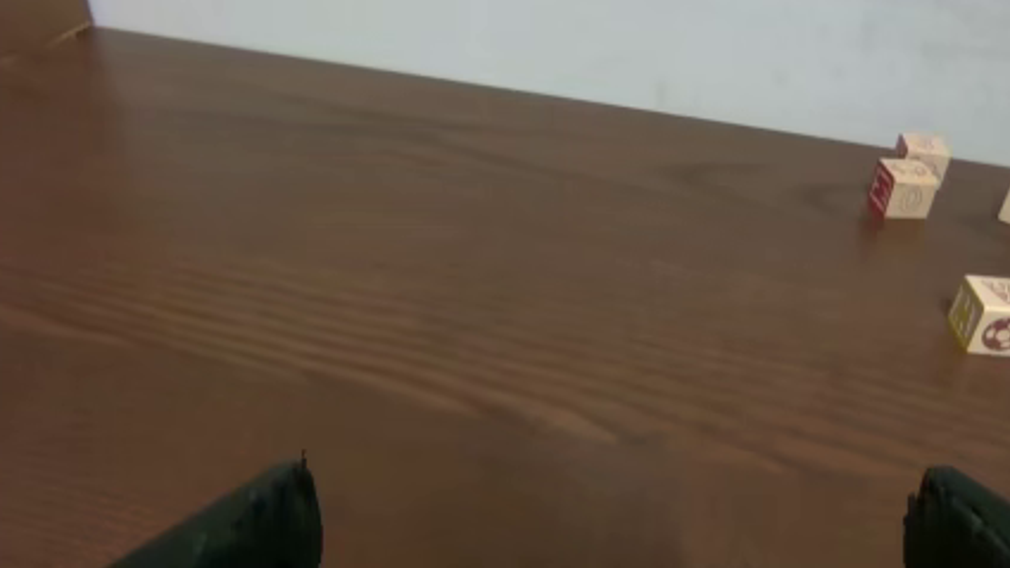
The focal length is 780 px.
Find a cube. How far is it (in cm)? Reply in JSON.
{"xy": [994, 314], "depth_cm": 38.2}
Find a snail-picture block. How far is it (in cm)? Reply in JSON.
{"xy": [904, 186], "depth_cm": 49.6}
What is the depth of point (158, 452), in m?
0.29
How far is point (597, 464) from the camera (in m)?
0.31
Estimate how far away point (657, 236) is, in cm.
46.3
